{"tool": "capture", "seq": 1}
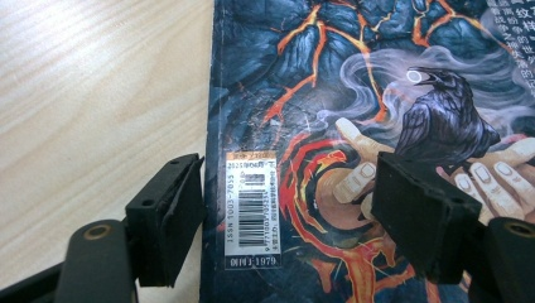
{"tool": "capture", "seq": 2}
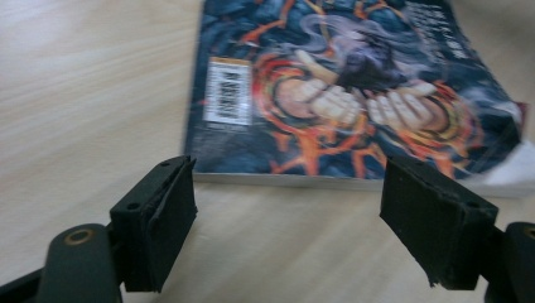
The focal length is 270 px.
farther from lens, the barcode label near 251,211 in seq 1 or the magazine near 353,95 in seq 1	magazine
